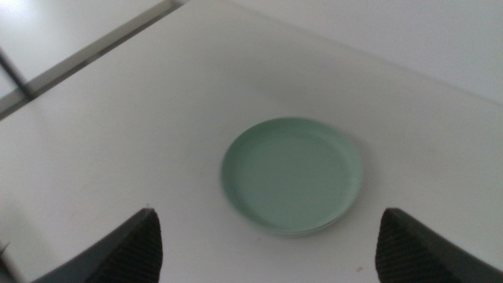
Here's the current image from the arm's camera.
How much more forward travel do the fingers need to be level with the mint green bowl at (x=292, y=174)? 34.4 centimetres
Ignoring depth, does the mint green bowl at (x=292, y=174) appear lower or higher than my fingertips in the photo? higher
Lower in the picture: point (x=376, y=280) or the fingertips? point (x=376, y=280)
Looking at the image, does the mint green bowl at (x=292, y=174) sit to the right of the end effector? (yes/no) yes
